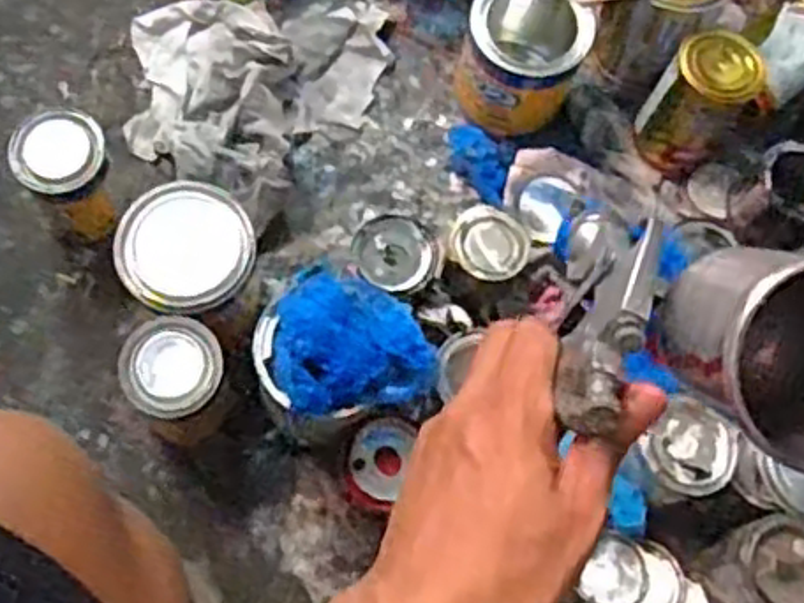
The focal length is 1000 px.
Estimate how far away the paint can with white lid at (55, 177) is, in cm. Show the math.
Edge pixels: (78, 110), (79, 241)
Physical size ≈ 11.2 cm
Size in the image = √((79 − 78)² + (241 − 110)²) = 131 px
Depth = focal length × physical size / size in the image = 1000 × 11.2 / 131 = 85.5 cm
